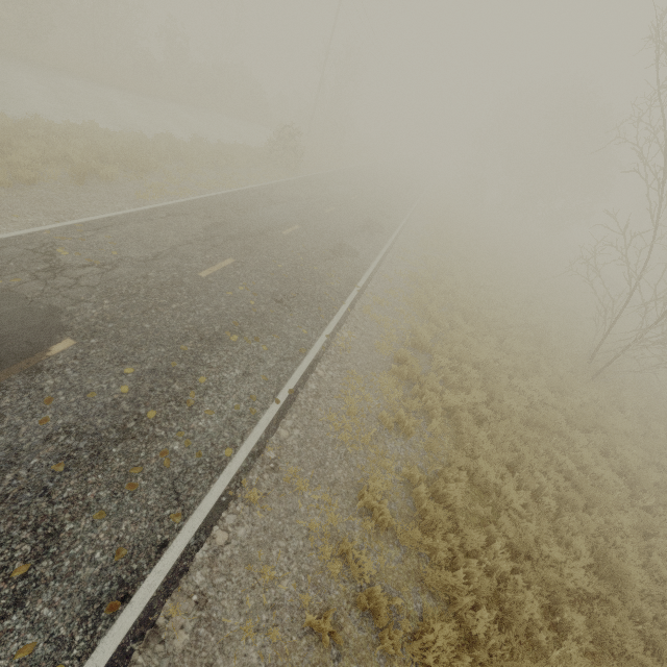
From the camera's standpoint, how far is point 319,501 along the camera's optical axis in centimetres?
561

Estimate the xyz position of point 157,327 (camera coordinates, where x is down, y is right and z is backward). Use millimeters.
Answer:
(-118, -3626, -6887)

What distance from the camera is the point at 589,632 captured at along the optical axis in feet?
18.4

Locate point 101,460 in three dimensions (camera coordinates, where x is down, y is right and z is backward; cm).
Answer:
(177, -324, -466)

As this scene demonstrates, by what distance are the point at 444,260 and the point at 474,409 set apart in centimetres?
1229

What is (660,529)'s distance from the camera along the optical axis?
7.86m

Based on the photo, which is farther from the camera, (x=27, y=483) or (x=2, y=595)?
(x=27, y=483)

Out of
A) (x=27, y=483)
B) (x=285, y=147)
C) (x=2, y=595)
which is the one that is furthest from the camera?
(x=285, y=147)

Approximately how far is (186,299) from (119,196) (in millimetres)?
6195

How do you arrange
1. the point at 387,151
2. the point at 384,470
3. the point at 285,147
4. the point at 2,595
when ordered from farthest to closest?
the point at 387,151 → the point at 285,147 → the point at 384,470 → the point at 2,595

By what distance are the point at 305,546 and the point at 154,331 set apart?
4.89 m

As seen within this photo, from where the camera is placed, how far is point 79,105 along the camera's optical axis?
59.5 ft

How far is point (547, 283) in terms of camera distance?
2325 centimetres

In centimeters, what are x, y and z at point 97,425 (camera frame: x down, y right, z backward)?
(138, -352, -497)

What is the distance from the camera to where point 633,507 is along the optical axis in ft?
28.7

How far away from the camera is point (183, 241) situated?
9.92m

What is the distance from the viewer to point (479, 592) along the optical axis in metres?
5.45

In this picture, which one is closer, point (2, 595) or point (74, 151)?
point (2, 595)

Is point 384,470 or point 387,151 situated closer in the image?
point 384,470
